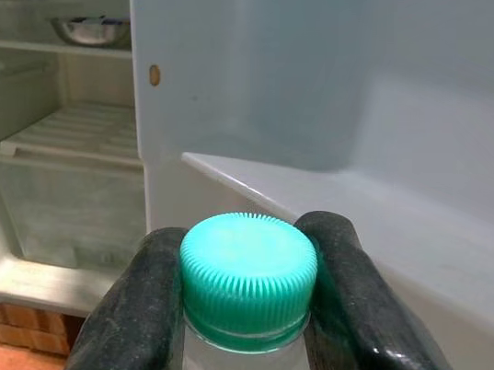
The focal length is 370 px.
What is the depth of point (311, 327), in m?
0.078
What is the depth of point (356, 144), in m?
0.247
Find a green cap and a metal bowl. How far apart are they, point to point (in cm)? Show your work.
Green cap: at (248, 264), depth ≈ 7.3 cm
Metal bowl: at (81, 31), depth ≈ 50.4 cm
Difference across the image ≈ 32.1 cm
Depth difference = 50.4 - 7.3 = 43.1 cm
Straight-line distance = √(difference across the image² + depth difference²) = √(32.1² + 43.1²) = 53.7 cm
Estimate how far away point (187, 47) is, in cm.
27.6
